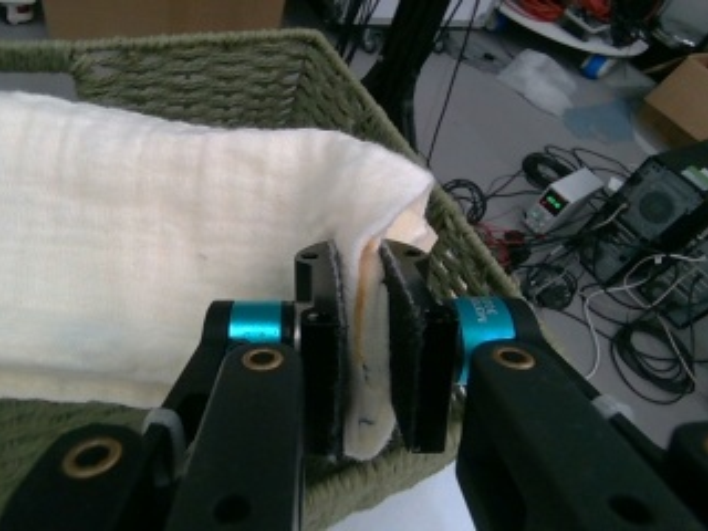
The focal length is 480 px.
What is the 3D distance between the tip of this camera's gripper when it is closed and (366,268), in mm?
16

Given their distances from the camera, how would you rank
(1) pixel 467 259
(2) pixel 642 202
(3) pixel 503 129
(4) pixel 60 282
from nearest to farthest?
1. (4) pixel 60 282
2. (1) pixel 467 259
3. (2) pixel 642 202
4. (3) pixel 503 129

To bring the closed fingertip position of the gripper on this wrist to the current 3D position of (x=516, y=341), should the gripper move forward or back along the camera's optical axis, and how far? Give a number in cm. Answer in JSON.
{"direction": "back", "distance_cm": 3.7}

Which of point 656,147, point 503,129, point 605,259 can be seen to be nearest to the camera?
point 605,259

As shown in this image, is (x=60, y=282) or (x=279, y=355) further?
(x=60, y=282)

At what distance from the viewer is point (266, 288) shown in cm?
13.2

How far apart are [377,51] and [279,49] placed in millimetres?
1806

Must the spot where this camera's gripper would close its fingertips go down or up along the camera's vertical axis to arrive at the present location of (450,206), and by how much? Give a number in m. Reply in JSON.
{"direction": "up", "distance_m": 0.034}

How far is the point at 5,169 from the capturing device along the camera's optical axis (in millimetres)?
109

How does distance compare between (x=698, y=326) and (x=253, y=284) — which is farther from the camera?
(x=698, y=326)

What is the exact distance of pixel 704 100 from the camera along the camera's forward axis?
2030 mm

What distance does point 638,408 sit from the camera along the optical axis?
1.24 m

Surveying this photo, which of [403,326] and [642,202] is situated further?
[642,202]

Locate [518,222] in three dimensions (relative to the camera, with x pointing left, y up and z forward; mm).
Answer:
(-510, 135, 1559)

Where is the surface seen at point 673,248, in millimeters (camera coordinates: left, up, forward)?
(-846, 44, 1363)

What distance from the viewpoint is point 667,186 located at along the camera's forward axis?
126.7 centimetres

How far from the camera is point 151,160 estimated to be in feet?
0.38

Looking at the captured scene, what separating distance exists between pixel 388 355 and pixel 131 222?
0.08 metres

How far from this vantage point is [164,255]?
4.90 inches

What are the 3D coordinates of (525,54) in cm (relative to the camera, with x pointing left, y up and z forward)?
(-76.8, 95.6, 224.8)

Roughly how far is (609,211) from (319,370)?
4.933 ft

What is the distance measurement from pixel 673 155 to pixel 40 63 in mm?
1455

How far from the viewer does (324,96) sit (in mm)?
304

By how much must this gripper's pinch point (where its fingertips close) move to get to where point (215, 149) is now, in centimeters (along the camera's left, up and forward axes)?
(3.1, 3.5, 0.1)

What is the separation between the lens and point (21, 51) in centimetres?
22.5

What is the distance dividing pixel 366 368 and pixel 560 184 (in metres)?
1.51

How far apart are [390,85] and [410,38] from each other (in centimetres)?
11.9
